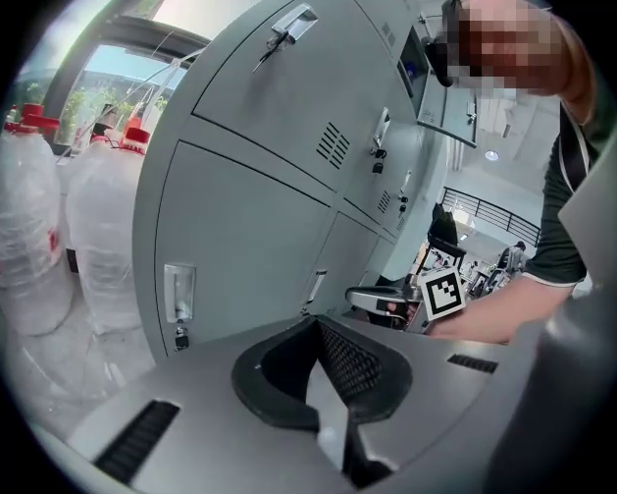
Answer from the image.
1. what is distance of the recessed handle at pixel (179,291) to the camera
16.9 centimetres
2. Which one is more distant from the lens: the point at (323,267) or the point at (276,289)?
the point at (323,267)
3. Depth ordering question: the point at (406,188) in front of the point at (389,122) relative to the camera? Reply YES or NO.
NO
4. In terms of depth, which comes first from the camera: the point at (361,116) or the point at (334,372)?
the point at (334,372)
5. Let me know the depth of the point at (188,321).
19.4 centimetres
